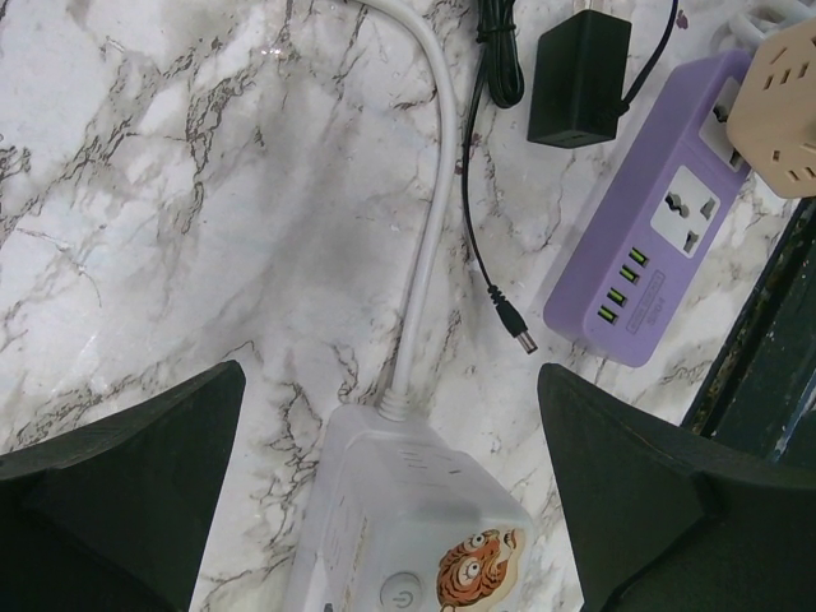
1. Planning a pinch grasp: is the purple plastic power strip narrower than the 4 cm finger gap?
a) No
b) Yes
a
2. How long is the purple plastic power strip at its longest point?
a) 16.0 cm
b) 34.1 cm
a
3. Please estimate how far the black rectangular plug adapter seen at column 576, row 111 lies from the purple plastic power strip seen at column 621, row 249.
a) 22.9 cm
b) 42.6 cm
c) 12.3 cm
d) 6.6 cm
d
